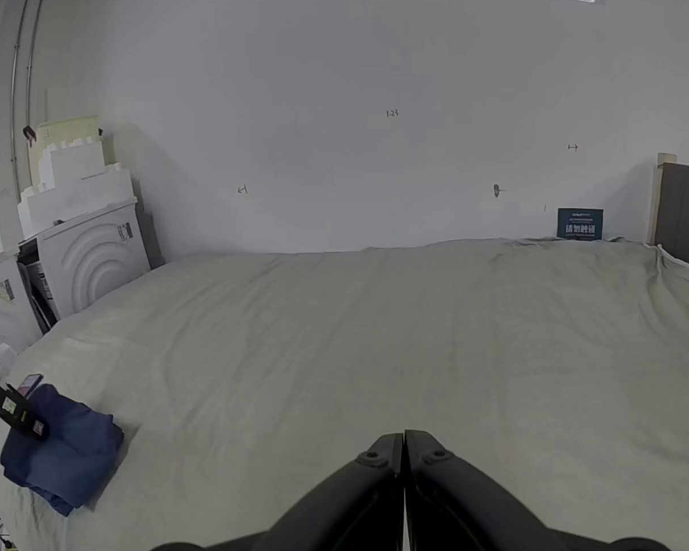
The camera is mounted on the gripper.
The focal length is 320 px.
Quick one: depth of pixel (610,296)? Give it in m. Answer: I'd say 0.51 m.
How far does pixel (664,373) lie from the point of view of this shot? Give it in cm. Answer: I'd say 29 cm.
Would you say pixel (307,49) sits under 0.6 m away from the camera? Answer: No
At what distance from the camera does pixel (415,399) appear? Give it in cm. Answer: Estimated at 41 cm.
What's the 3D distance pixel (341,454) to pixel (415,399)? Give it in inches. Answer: The distance is about 5 in.
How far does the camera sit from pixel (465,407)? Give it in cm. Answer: Depth: 37 cm.
